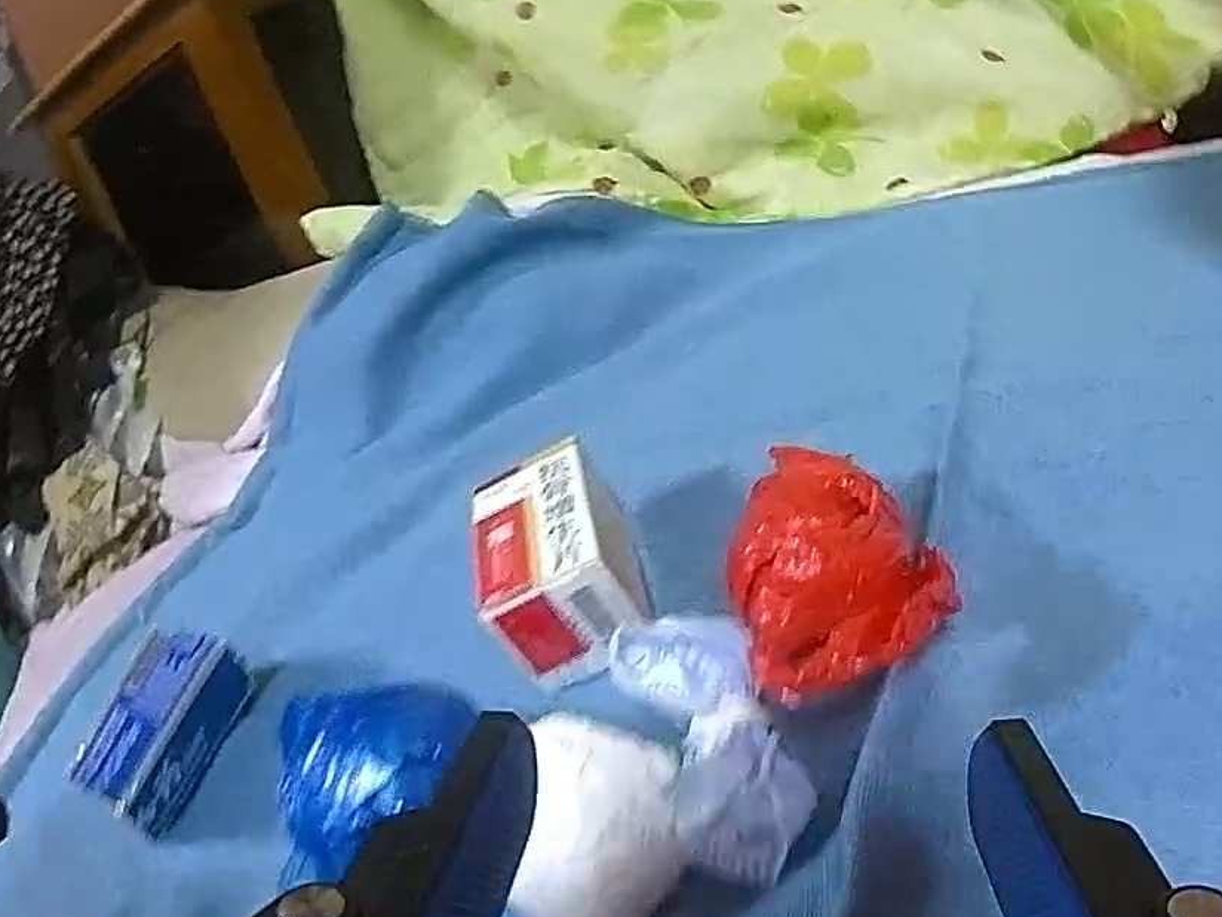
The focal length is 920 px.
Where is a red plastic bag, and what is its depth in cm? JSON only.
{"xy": [829, 589], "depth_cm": 24.3}
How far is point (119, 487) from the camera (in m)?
0.65
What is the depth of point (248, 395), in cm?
70.8
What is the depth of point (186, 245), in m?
0.96
